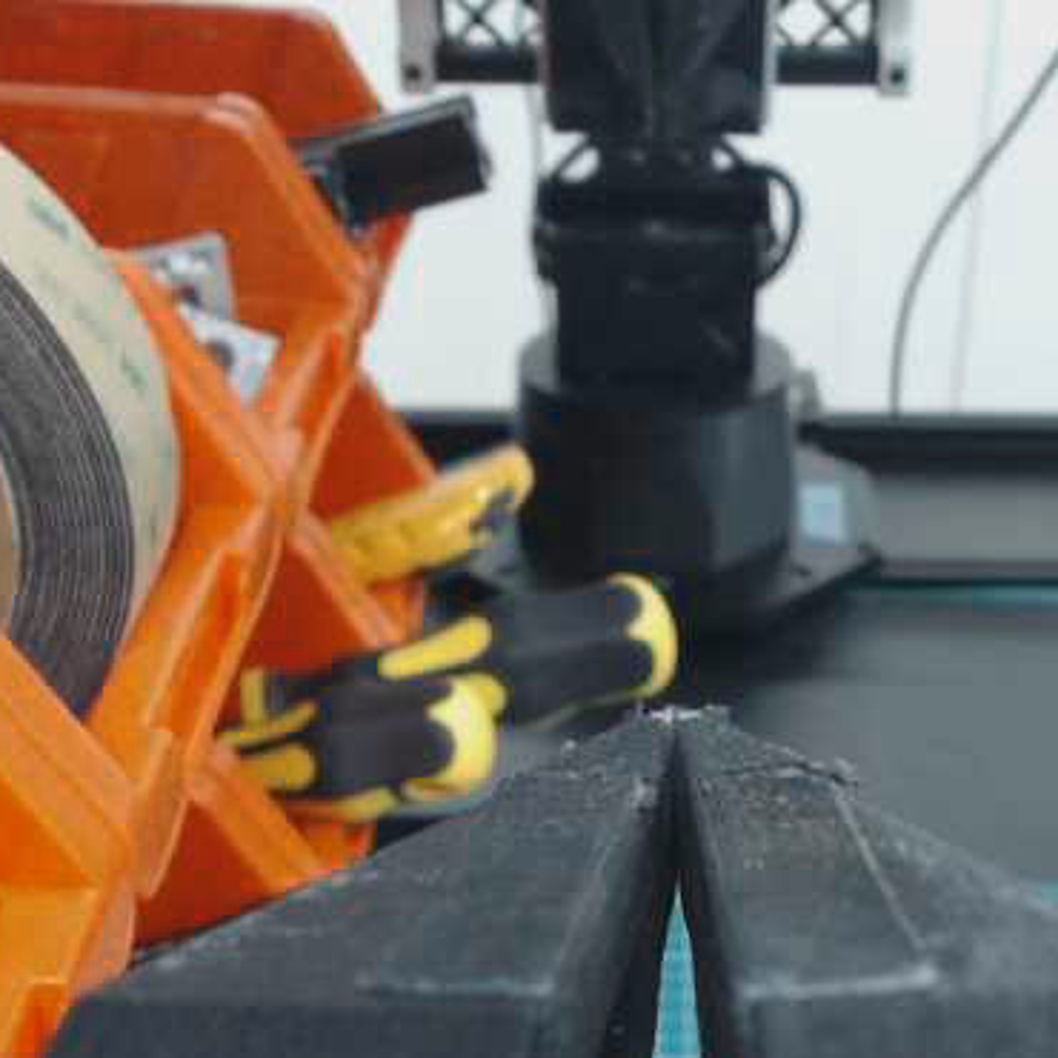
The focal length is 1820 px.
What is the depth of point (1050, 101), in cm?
159.9
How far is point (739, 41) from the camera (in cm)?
58.5
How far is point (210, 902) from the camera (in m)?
0.44
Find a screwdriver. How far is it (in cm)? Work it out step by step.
Location: (358, 750)
Edges: (254, 780), (488, 715)
Size in pixels = √((488 − 254)² + (780 − 715)²) = 243 px
Actual size ≈ 5.9 cm
Distance from the camera = focal length × actual size ÷ size in pixels = 1820 × 5.9 ÷ 243 = 44.2 cm
